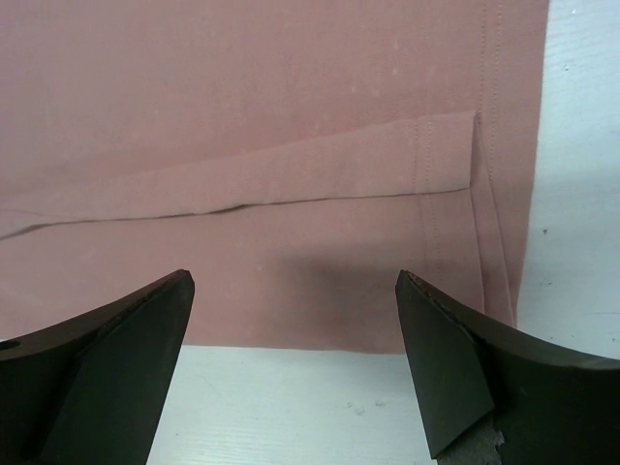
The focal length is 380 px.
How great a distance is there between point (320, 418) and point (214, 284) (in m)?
0.115

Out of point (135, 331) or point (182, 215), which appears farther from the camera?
point (182, 215)

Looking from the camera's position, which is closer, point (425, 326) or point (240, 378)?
point (425, 326)

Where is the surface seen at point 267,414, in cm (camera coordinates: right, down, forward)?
(-3.0, 12.4, 26.6)

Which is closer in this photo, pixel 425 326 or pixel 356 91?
pixel 425 326

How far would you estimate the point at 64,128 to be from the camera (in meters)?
0.257

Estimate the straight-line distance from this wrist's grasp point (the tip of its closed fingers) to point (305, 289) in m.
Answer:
0.084

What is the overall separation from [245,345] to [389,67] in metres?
0.191

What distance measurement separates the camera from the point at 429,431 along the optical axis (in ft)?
0.364

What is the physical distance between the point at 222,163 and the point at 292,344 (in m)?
0.122

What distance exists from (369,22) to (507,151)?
0.092 meters

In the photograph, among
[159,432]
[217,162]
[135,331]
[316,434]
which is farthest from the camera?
[159,432]

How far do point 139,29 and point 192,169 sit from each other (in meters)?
0.086

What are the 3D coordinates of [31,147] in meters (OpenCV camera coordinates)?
(-0.201, -0.065, 0.270)

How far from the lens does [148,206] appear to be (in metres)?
0.251

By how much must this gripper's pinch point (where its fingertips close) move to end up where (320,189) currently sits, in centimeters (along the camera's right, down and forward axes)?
(1.2, -4.4, 6.3)

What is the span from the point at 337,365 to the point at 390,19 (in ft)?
0.643

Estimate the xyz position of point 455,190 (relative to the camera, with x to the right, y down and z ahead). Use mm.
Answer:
(74, -24, 192)

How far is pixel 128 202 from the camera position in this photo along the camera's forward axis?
0.256m

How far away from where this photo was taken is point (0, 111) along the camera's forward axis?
0.886 ft

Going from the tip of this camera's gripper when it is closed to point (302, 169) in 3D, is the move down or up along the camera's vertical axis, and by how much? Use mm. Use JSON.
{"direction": "up", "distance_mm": 55}

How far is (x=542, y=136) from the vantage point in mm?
175

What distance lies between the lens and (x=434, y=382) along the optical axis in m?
0.107

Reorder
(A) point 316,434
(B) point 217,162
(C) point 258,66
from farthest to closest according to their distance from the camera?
(A) point 316,434
(B) point 217,162
(C) point 258,66

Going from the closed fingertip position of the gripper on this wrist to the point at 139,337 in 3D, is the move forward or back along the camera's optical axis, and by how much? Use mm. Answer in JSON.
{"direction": "back", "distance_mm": 46}

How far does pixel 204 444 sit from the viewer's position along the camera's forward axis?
0.293 metres

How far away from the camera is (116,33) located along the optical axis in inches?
8.96
